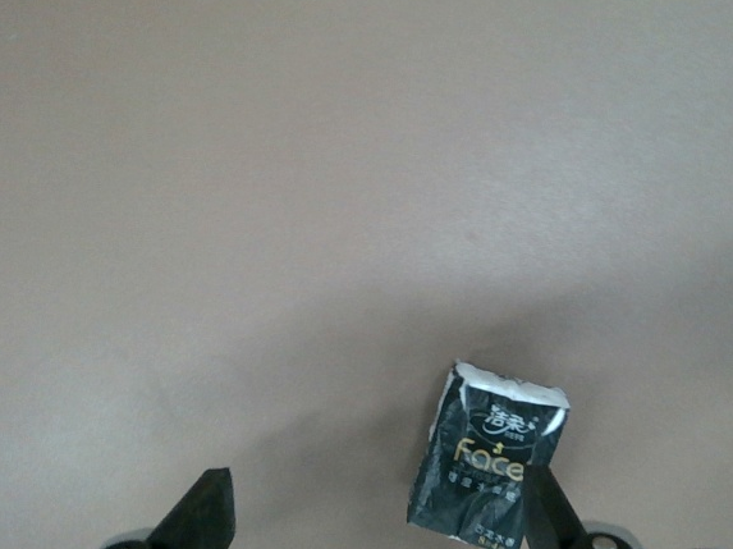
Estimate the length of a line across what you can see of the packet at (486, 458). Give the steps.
Actual size ~ 7.4 cm
Edge pixels: (460, 539), (513, 379)
Size in the image = sqrt((513 - 460)**2 + (539 - 379)**2) = 169 px
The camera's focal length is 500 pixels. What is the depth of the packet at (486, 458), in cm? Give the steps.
Distance from the camera = focal length * actual size / size in the image = 500 * 7.4 / 169 = 21.9 cm
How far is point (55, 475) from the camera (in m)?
0.265
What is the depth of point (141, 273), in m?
0.254
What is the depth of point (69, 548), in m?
0.265
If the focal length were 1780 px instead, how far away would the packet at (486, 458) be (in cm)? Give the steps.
Distance from the camera = focal length * actual size / size in the image = 1780 * 7.4 / 169 = 77.9 cm
